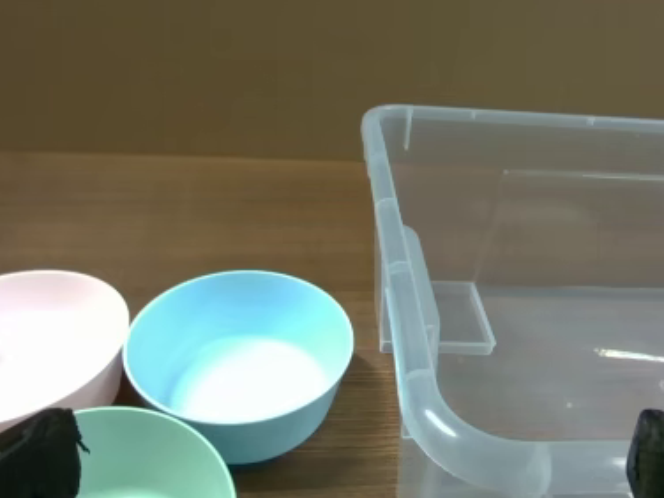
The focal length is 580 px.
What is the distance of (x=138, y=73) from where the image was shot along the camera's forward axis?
568 mm

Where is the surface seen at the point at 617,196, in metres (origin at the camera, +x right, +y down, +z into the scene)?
(0.197, -0.036, 0.386)

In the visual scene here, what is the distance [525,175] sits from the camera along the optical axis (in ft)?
1.249

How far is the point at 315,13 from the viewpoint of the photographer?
0.538m

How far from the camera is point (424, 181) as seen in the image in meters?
0.384

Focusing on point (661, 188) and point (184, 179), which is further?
point (184, 179)

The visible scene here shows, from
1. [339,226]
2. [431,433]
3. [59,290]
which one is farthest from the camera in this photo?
[339,226]

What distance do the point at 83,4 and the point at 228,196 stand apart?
0.730 ft

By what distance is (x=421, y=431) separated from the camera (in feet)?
0.486

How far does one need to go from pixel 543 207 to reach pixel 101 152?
45.4 centimetres

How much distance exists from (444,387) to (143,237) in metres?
0.274

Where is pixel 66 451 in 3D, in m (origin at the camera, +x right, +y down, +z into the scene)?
(-0.043, 0.033, 0.095)

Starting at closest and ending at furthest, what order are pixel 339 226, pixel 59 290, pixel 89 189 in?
pixel 59 290 → pixel 339 226 → pixel 89 189

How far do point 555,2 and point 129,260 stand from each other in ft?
1.483

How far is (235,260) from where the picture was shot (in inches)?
17.83

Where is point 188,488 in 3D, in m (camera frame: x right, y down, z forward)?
(-0.063, 0.106, 0.258)

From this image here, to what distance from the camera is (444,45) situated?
55.6cm

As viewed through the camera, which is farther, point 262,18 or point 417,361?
point 262,18

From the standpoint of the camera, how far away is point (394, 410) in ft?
1.072

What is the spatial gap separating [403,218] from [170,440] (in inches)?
8.45

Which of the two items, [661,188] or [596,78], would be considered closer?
[661,188]

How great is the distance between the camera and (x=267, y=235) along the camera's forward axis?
0.486 meters

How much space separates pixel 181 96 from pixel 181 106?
1.1cm
